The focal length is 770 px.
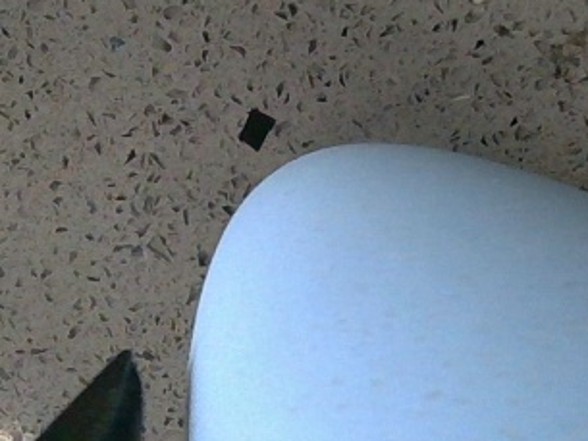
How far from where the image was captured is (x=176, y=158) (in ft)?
0.52

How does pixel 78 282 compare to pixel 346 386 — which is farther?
pixel 78 282

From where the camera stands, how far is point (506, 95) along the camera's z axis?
0.16 meters

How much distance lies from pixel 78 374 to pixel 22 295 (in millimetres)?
21

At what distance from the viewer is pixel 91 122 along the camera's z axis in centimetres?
15.6

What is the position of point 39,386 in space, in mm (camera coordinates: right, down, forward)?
(-55, 36, 162)

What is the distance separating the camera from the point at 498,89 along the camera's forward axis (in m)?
0.16

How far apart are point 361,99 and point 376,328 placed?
9.7cm

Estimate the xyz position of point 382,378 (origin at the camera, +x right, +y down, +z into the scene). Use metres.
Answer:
(0.007, 0.013, 0.063)

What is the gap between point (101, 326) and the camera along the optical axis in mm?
161

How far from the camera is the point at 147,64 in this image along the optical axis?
0.15 meters

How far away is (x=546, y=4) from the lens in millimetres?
154

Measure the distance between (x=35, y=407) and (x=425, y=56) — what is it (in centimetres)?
11.0

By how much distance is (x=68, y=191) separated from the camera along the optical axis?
158mm

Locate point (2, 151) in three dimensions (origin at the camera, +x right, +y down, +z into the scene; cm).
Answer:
(-6.1, -1.4, 15.7)

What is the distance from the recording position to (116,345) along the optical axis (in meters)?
0.16

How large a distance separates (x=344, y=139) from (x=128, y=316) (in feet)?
0.19

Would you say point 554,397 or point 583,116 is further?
point 583,116

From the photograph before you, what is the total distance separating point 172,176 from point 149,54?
25 millimetres
